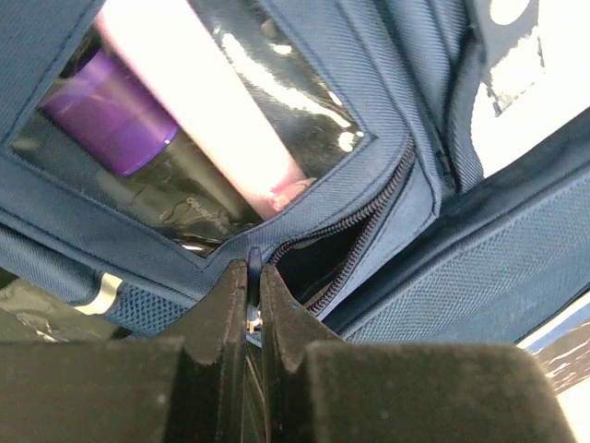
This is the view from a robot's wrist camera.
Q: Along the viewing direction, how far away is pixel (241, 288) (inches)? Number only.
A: 5
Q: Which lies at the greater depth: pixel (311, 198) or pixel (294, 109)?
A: pixel (311, 198)
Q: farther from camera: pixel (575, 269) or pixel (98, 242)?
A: pixel (575, 269)
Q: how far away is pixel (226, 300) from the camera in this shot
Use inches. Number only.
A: 4
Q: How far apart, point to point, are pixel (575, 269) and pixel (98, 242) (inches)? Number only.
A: 9
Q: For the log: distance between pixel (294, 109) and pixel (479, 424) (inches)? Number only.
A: 4
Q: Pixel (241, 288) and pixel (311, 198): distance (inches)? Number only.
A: 2
